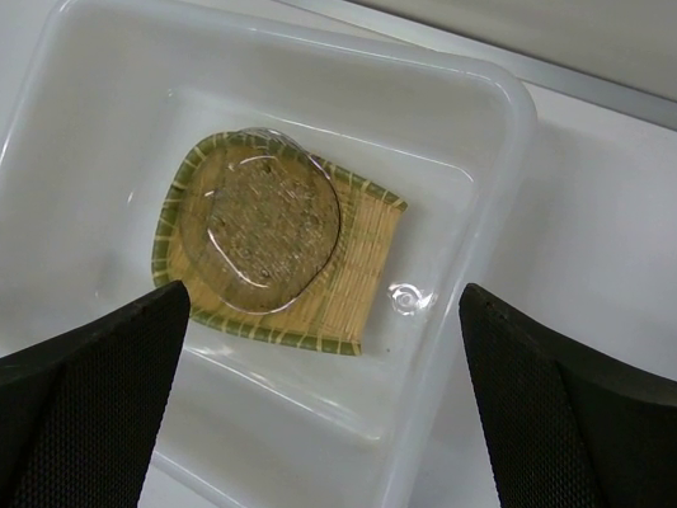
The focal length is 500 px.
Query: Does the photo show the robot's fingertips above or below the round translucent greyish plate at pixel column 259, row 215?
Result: Below.
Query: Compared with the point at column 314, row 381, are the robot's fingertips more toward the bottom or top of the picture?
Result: Top.
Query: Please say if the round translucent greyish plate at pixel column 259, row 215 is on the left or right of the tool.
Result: Left.
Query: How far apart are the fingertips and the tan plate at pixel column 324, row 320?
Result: 26.0 cm.
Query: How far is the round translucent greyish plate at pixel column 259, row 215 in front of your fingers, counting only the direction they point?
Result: 19.9 cm.
